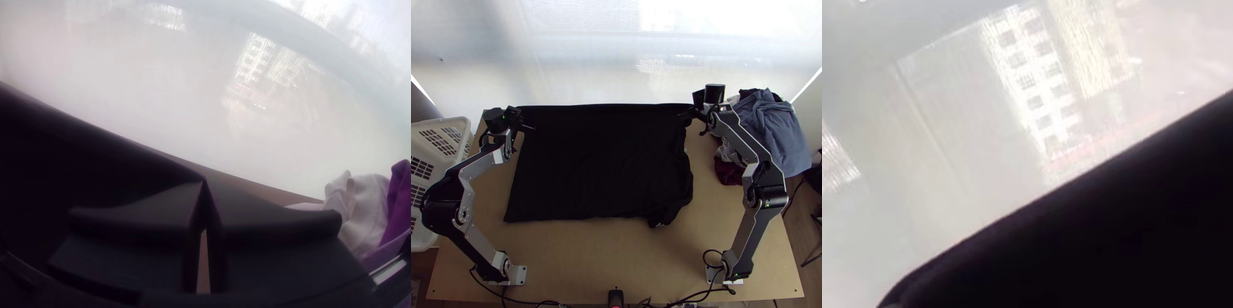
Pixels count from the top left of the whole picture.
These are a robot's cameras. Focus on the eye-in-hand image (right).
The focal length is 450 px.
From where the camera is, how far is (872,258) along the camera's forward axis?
431mm

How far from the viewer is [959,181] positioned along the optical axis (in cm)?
42.4

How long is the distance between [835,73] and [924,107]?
0.273 ft

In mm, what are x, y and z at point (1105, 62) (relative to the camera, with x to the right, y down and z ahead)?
(78, -87, 417)

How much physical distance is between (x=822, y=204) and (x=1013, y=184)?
7.41 inches

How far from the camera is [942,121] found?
1.290 feet

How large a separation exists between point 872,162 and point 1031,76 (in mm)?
165

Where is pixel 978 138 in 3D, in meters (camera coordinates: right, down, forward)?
(-0.045, -0.014, 0.412)

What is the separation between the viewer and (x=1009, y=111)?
409mm

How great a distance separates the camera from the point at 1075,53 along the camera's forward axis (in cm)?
40.4

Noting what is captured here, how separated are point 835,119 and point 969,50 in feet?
0.429

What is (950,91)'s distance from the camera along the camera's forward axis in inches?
15.08

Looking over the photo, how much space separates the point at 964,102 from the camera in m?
0.393

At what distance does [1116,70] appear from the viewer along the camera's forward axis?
1.390 feet

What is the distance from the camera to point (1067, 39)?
1.300 feet

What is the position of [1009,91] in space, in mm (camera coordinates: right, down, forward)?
(-15, -57, 400)

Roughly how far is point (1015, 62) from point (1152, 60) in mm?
143

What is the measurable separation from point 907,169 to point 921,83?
8.4 centimetres
